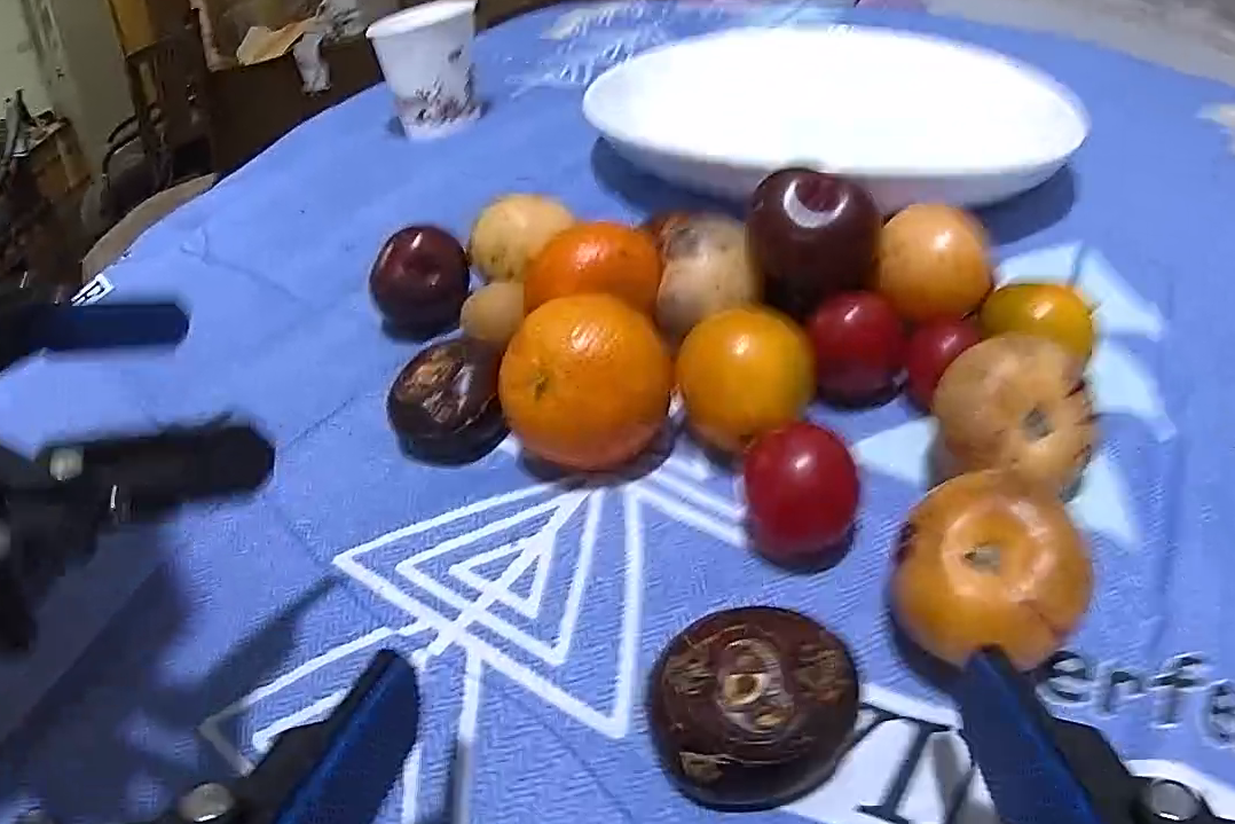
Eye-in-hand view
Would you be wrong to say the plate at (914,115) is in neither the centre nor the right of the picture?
Yes
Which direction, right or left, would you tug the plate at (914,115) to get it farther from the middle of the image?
Right
